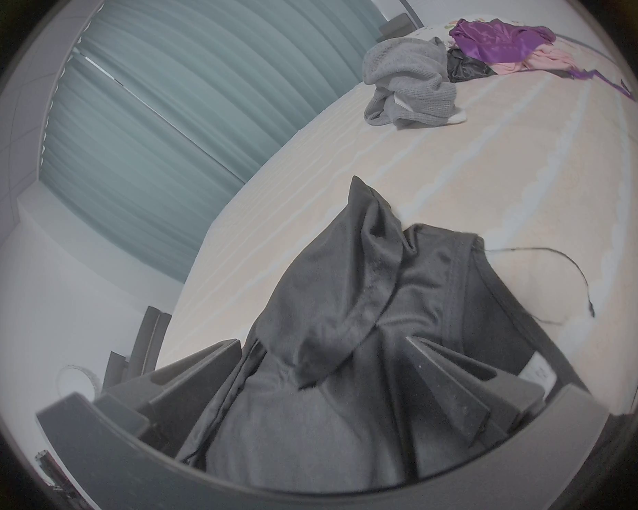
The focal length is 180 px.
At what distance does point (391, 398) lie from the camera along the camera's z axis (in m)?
0.080

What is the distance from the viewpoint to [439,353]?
0.064 m

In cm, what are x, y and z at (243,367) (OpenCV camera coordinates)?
(-8.0, 12.0, 16.2)

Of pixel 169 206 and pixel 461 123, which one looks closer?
pixel 461 123

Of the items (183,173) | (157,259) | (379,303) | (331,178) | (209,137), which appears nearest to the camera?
(379,303)

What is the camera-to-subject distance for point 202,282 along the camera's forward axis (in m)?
0.487

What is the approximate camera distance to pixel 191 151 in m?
1.056

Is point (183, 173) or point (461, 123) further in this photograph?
point (183, 173)

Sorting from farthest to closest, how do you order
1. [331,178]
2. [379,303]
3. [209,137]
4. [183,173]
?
1. [183,173]
2. [209,137]
3. [331,178]
4. [379,303]

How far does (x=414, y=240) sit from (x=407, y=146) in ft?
0.478

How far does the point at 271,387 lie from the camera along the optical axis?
13.3 centimetres

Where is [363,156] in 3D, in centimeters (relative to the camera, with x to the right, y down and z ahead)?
(6.7, -14.8, 24.4)

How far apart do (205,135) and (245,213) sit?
1.063 meters

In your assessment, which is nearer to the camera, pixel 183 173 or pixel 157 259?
pixel 183 173

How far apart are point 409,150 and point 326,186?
129 mm

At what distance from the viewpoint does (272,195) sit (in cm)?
43.7

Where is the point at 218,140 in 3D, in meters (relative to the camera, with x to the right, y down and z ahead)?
(-0.738, -0.844, 1.062)

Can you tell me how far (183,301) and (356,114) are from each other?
86.7 centimetres

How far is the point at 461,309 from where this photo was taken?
3.19 inches

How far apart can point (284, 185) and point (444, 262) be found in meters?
0.399

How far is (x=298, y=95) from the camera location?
3.175 feet

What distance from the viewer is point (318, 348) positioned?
4.81 inches

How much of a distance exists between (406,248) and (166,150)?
5.644 ft
